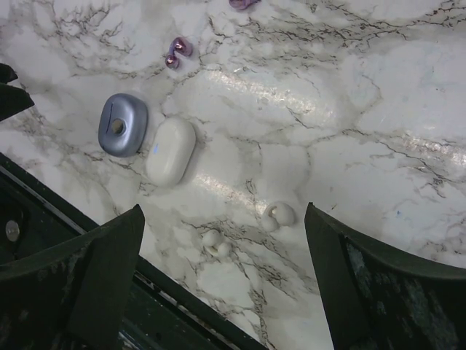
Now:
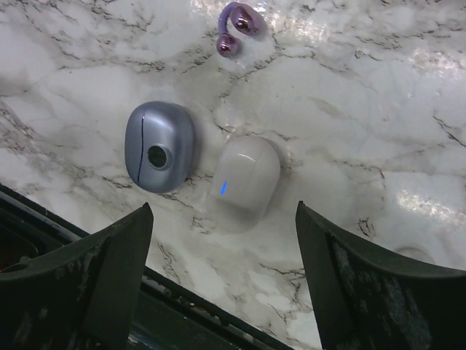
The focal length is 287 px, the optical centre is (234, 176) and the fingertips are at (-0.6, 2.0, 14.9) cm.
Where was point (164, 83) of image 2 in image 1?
[135, 85]
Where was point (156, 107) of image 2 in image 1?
[123, 96]
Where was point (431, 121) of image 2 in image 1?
[285, 109]
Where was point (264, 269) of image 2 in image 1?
[184, 224]
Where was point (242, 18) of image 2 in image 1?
[178, 44]
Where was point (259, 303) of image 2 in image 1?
[178, 257]
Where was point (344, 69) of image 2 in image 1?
[237, 78]
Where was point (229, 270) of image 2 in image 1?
[160, 226]
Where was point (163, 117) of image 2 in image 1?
[126, 101]
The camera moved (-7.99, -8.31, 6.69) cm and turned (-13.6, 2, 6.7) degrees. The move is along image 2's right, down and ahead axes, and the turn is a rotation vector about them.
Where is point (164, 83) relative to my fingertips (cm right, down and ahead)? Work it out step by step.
Match in image 1: (135, 85)
Lens distortion: small
Corrected for the turn = (135, 85) rotated by (13.6, -2, -6.7) degrees = (97, 16)
Shift in x = 97 - 164 = -67 px
Pixels from centre = 97 - 234 = -137 px
Depth = (focal length * move right - pixels from centre * move ahead) / shift = (287 * (-7.99) - (-137) * 6.69) / (-67) = (-2293.13 - (-916.53)) / (-67) = -1376.6 / (-67) = 20.5 cm
Right of the camera = (x - centre x) * depth / focal length = (164 - 234) * 20.5 / 287 = -5.0 cm
Down from the camera = (y - centre y) * depth / focal length = (83 - 176) * 20.5 / 287 = -6.6 cm
Offset = (right, down, depth) - fingertips = (-5.0, -6.6, 20.5) - (-0.6, 2.0, 14.9) = (-4.4, -8.6, 5.6) cm
Between the fingers? no
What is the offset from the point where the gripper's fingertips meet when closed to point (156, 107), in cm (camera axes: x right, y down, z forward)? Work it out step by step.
Match in image 1: (123, 96)
Lens distortion: small
Corrected for the turn = (123, 96) rotated by (13.6, -2, -6.7) degrees = (86, 30)
Shift in y = 30 - 107 = -77 px
Pixels from centre = 30 - 176 = -146 px
Depth = (focal length * move down - pixels from centre * move ahead) / shift = (287 * (-8.31) - (-146) * 6.69) / (-77) = (-2384.97 - (-976.74)) / (-77) = -1408.23 / (-77) = 18.3 cm
Right of the camera = (x - centre x) * depth / focal length = (156 - 234) * 18.3 / 287 = -5.0 cm
Down from the camera = (y - centre y) * depth / focal length = (107 - 176) * 18.3 / 287 = -4.4 cm
Offset = (right, down, depth) - fingertips = (-5.0, -4.4, 18.3) - (-0.6, 2.0, 14.9) = (-4.4, -6.4, 3.4) cm
Between the fingers? no
